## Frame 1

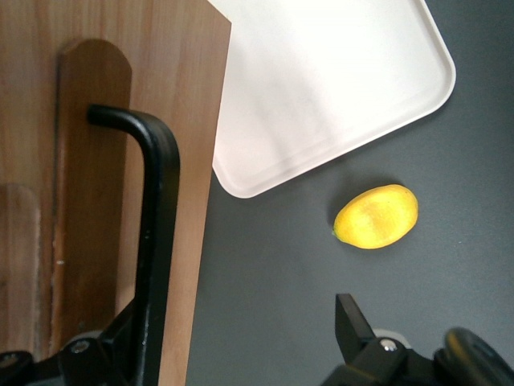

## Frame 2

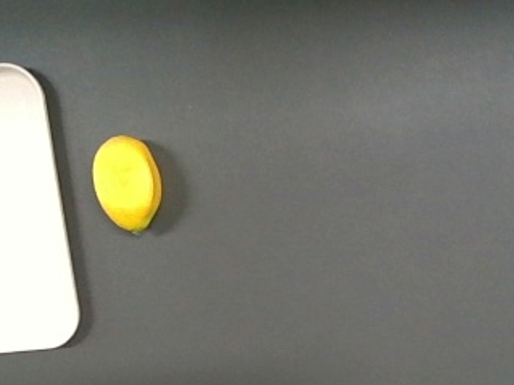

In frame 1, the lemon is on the right.
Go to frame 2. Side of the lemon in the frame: left.
